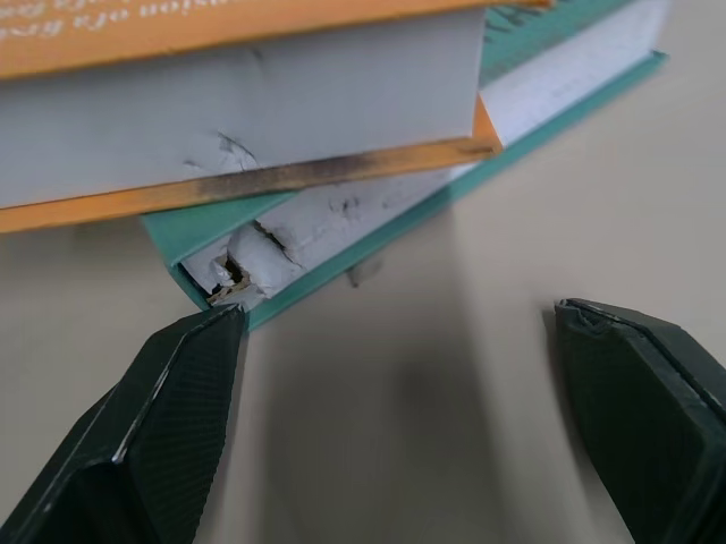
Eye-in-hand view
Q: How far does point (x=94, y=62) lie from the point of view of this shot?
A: It's 6.3 cm away.
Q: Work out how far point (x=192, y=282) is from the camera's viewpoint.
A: 8.9 cm or so.
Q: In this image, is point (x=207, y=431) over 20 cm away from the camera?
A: no
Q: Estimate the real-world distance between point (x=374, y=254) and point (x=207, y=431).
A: Somewhere around 6.0 cm.
